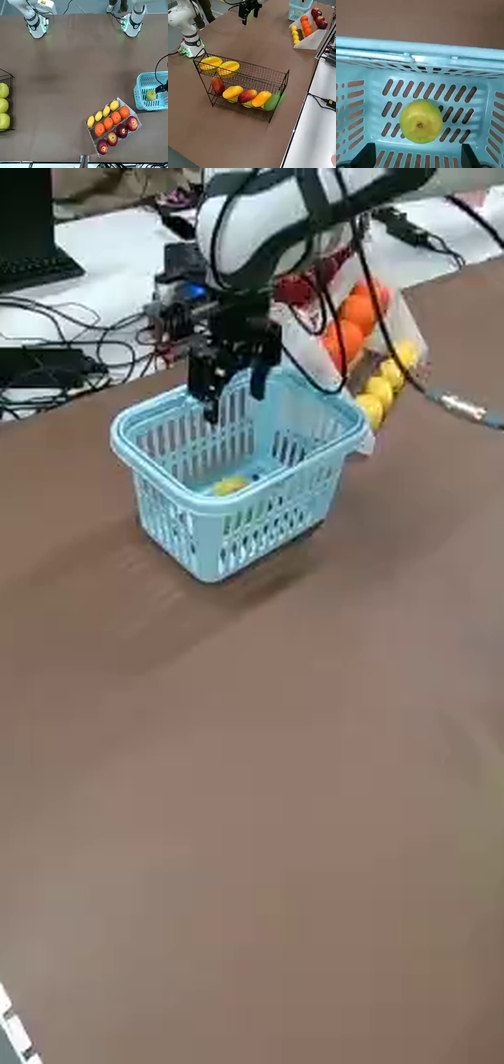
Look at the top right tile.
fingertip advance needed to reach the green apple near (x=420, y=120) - 4 inches
